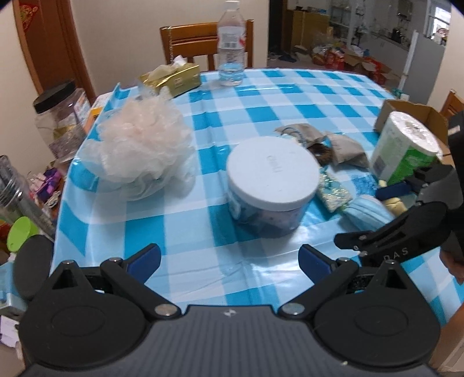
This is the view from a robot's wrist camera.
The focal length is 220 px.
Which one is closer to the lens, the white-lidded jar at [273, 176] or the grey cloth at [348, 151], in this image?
The white-lidded jar
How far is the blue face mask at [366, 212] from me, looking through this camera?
221mm
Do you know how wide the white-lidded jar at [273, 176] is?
88mm
